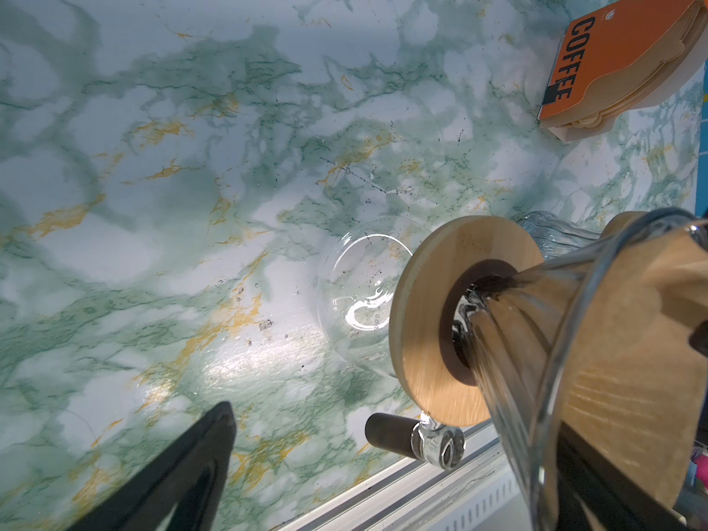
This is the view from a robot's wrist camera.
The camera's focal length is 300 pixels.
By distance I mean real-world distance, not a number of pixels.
Operator: Work out how far pixel (378, 59) is from pixel (563, 193).
Robot: 10.6 inches.
Operator: Work out how far pixel (157, 327) is from pixel (338, 357).
Robot: 5.1 inches.
Operator: Work out how far pixel (241, 390) is from pixel (505, 166).
Robot: 12.1 inches.
Operator: I want to know how far pixel (241, 390) is from the camera.
Robot: 9.0 inches.
Operator: how much behind pixel (157, 327) is pixel (338, 357)
Robot: 2.1 inches.
Operator: Would pixel (505, 166) be more than 7 inches from the camera in this shot? Write 1 for yes and 0 for no.
Robot: 1
